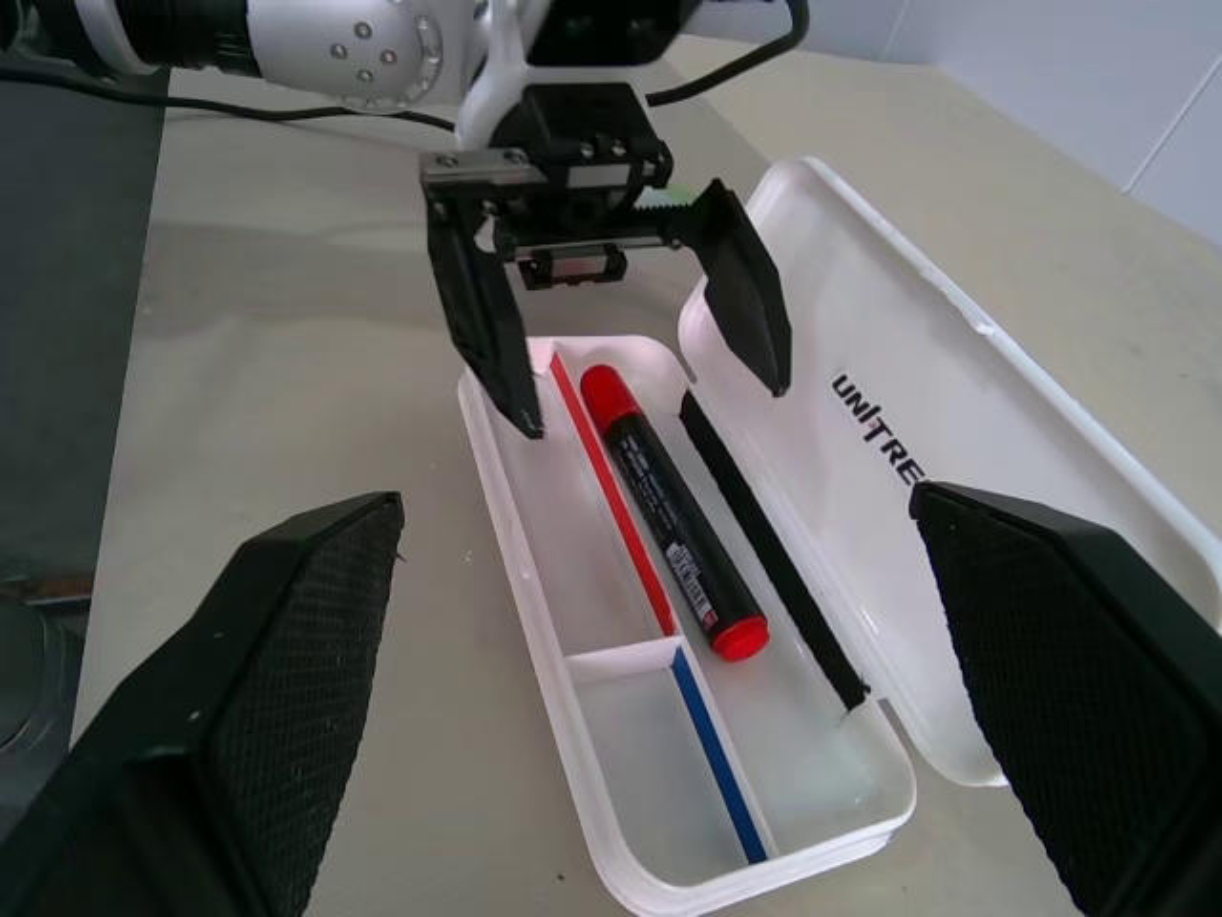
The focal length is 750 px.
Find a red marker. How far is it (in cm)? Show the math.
Position in the image: (669, 505)
Endpoints: (648, 525), (695, 500)
Size in the image = sqrt((695 - 648)^2 + (525 - 500)^2) = 53 px
True size ≈ 1.7 cm
Distance from the camera = focal length * true size / size in the image = 750 * 1.7 / 53 = 24.1 cm
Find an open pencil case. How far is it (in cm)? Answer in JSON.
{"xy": [810, 853], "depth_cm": 17.5}
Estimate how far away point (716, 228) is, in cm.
25.1
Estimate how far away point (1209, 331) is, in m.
0.486
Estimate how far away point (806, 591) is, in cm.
23.9
